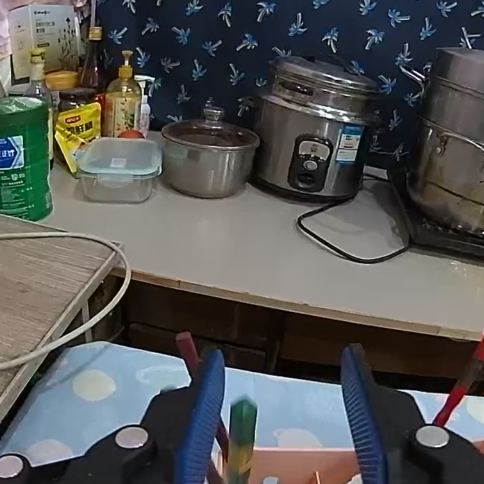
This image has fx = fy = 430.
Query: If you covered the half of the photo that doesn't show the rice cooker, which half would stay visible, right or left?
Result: Right.
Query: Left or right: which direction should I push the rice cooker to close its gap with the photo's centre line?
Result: Left.
